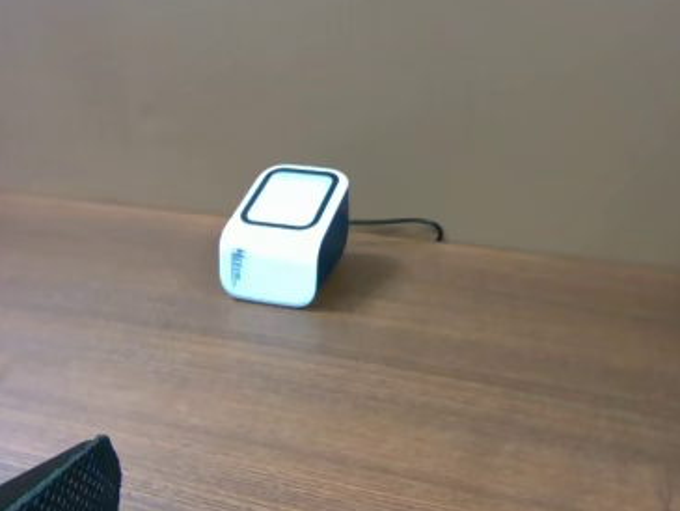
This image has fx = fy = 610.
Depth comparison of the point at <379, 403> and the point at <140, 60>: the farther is the point at <140, 60>.
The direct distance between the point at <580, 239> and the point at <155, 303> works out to 40.5 cm.
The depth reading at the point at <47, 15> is 68.4 cm.
